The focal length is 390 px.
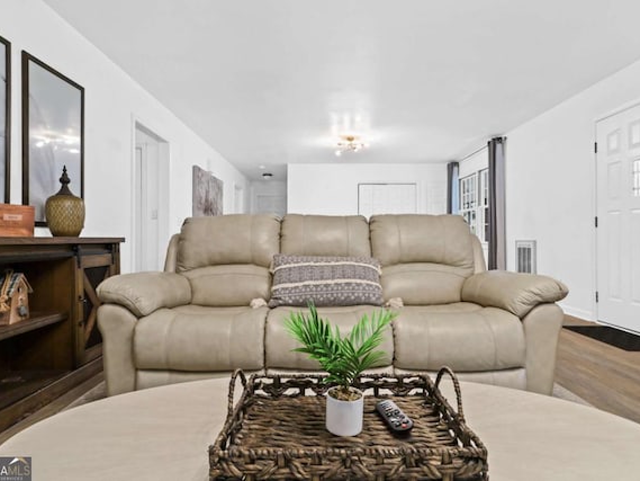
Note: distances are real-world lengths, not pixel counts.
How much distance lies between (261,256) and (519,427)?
181 centimetres

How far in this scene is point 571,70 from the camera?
12.3ft

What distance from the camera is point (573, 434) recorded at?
0.85m

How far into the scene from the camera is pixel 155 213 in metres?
4.84

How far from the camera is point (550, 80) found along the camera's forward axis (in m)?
3.98

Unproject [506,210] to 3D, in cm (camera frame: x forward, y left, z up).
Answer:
(596, -284, 46)

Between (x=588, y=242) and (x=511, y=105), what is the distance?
1.83 m

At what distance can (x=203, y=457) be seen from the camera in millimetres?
767

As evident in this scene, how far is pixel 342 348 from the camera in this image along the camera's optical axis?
787 mm

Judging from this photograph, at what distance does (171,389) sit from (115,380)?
2.86 ft

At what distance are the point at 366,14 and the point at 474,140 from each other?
4180mm

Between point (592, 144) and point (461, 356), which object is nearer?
point (461, 356)

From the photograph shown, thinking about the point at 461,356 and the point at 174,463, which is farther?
the point at 461,356

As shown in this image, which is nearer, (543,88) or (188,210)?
(543,88)

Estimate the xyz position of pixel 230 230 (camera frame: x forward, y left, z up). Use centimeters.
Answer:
(250, 58, 7)

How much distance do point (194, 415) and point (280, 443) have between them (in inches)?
12.9

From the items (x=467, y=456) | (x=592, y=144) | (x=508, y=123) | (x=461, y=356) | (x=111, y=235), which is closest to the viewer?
(x=467, y=456)

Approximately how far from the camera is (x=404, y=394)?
1.01 metres

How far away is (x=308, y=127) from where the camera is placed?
5.61 m

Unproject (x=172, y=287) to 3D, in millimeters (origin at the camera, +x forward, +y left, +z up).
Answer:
(2157, 814, -260)

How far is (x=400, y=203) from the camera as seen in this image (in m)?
8.41

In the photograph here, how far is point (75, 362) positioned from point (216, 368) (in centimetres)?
116

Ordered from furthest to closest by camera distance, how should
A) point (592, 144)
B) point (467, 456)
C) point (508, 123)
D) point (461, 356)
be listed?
point (508, 123), point (592, 144), point (461, 356), point (467, 456)
